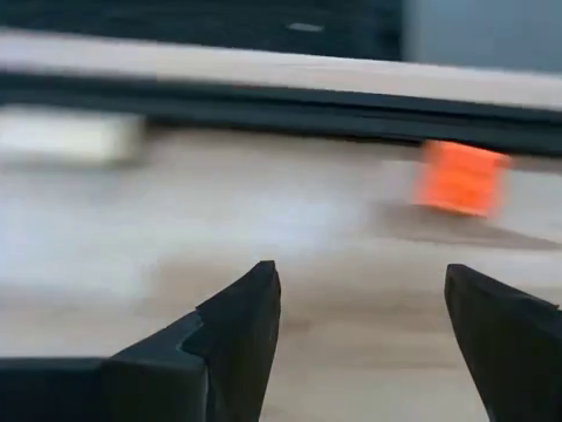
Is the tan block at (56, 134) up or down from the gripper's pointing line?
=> Up.
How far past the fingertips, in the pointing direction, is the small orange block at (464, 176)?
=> Around 0.083 m.
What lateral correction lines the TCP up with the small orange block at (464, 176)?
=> Right by 0.053 m.
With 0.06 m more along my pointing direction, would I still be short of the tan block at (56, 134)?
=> Yes.
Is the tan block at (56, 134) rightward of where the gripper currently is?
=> No.
